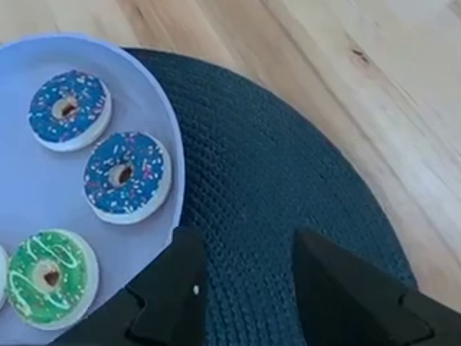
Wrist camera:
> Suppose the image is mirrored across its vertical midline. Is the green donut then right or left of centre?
right
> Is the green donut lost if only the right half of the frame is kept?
yes
